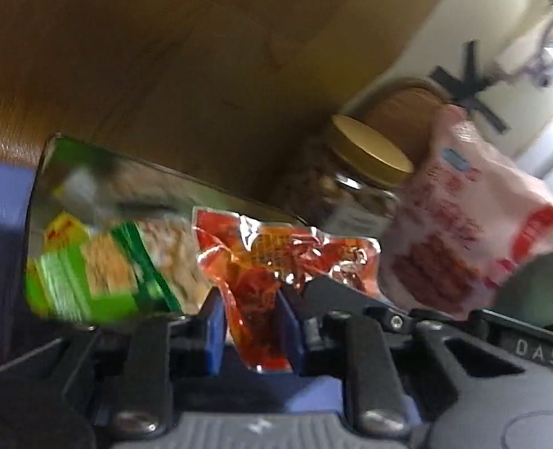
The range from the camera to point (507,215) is 44 centimeters.
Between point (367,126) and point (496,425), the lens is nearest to point (496,425).
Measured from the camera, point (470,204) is 43 centimeters away.
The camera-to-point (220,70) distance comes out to 31 centimeters.
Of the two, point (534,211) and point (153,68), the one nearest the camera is point (153,68).
